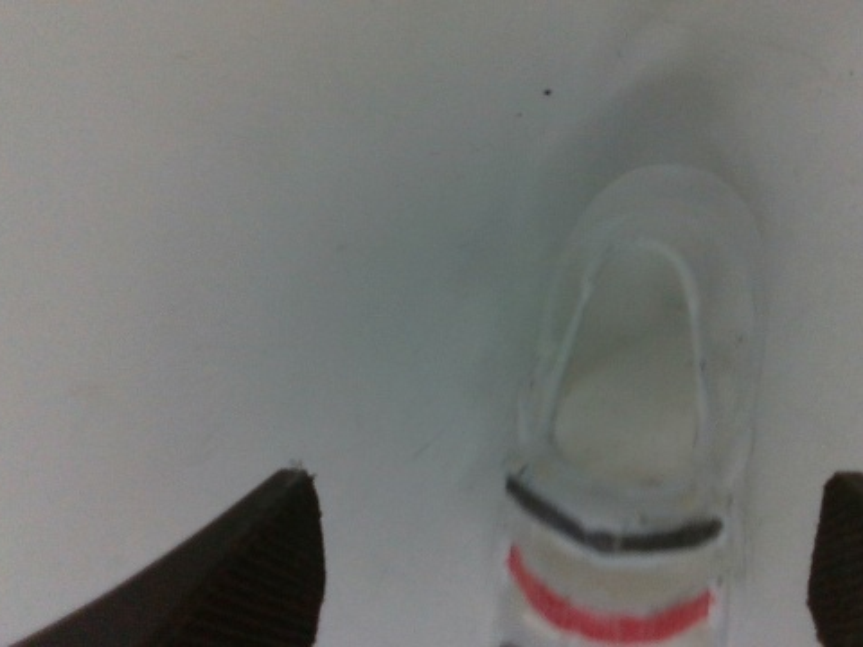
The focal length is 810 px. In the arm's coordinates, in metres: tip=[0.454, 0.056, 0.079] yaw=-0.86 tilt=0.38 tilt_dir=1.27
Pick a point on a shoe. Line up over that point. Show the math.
Shoe: at (637, 414)
Spot straight below the gripper: (604, 462)
Error right in the image ≈ 0.007 m
Error up in the image ≈ 0.010 m
Image right, in the arm's axes = (cos(yaw), sin(yaw)) = (cos(-0.86), sin(-0.86)) = (0.652, -0.758)
Image up, in the arm's axes = (-sin(yaw), cos(yaw)) = (0.758, 0.652)
Move = error right * image right + error up * image up = 0.007 * (0.652, -0.758) + 0.010 * (0.758, 0.652) = (0.012, 0.001) m
Target = tip + move = (0.454, 0.056) + (0.012, 0.001) = (0.466, 0.057) m
Distance to move = sqrt(0.012^2 + 0.001^2) = 0.012 m
Lined up before moving (within 0.02 m)? 0.012 < 0.02, so yes
